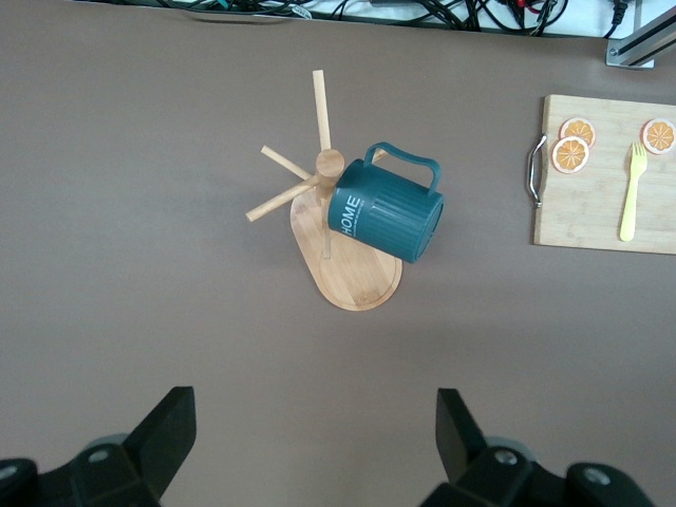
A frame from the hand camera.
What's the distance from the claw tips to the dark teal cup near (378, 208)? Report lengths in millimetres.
256 mm

